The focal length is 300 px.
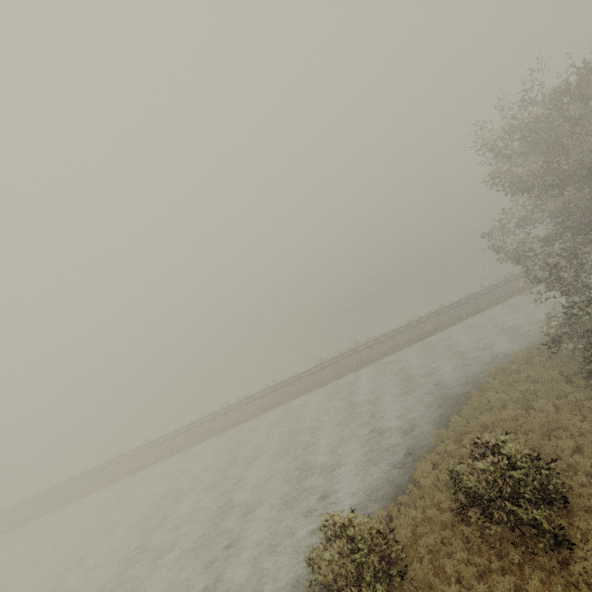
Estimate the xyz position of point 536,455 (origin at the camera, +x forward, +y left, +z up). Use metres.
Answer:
(8.84, -7.19, -4.76)

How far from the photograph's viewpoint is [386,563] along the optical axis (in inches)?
362

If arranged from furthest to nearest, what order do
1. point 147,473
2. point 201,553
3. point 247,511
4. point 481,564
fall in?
point 147,473 > point 247,511 > point 201,553 > point 481,564

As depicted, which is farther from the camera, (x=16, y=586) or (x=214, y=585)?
(x=16, y=586)

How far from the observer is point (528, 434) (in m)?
13.6

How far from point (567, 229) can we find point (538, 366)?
8.04m

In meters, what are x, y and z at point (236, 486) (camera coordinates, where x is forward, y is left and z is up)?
(19.44, 3.92, -12.48)

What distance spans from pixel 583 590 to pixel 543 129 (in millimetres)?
16880

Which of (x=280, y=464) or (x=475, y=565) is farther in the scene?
(x=280, y=464)

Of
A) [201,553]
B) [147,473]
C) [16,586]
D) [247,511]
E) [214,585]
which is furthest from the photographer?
[147,473]

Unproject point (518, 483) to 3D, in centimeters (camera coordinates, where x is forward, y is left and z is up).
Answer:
(889, -668, -563)

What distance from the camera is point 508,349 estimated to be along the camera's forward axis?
2208 cm

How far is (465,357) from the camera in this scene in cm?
2356

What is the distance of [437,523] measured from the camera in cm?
1103

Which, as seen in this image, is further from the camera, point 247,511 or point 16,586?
point 16,586

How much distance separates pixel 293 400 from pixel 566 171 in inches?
1010

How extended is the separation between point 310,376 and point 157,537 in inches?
708

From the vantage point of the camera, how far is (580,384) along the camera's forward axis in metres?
14.8
